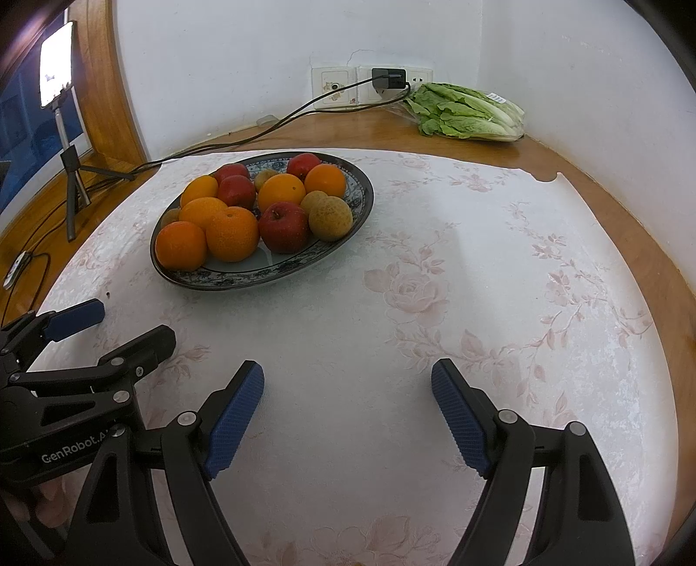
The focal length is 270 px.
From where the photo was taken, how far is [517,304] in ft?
0.461

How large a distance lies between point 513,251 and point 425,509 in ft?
0.569

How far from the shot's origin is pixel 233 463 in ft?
0.306

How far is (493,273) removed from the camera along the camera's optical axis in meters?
0.156

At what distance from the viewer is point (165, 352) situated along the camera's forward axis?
0.119 meters

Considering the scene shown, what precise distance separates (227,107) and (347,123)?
0.220 metres

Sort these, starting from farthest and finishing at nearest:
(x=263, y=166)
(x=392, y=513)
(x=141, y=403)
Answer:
(x=263, y=166) > (x=141, y=403) > (x=392, y=513)

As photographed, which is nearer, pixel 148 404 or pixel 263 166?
pixel 148 404

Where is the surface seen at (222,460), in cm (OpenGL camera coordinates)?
(-3.8, -5.1, -6.3)

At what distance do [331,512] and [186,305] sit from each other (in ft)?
0.462

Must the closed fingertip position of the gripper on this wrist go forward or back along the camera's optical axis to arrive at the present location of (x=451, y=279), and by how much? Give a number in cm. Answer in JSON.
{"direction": "forward", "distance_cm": 2.6}

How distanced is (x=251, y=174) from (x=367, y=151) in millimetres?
135

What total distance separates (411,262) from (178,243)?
0.468ft

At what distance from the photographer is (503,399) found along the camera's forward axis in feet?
0.353

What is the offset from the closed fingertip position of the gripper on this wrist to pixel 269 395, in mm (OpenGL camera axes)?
(-38, -11, 15)

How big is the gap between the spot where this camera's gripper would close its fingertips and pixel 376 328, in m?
0.024

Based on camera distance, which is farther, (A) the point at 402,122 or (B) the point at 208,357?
(A) the point at 402,122

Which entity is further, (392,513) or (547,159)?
(547,159)

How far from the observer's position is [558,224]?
18.8 centimetres

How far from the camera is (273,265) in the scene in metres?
0.157

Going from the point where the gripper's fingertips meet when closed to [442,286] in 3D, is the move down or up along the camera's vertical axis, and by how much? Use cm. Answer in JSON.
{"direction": "up", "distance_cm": 4.0}

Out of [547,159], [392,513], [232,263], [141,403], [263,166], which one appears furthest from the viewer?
[547,159]

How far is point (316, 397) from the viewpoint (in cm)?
11.4

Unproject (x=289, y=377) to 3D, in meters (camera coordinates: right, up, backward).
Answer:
(-0.028, -0.040, -0.120)

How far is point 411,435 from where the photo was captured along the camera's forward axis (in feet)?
0.336

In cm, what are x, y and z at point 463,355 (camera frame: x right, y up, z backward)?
(5.8, -3.2, -12.4)

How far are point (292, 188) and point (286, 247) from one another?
0.042 meters
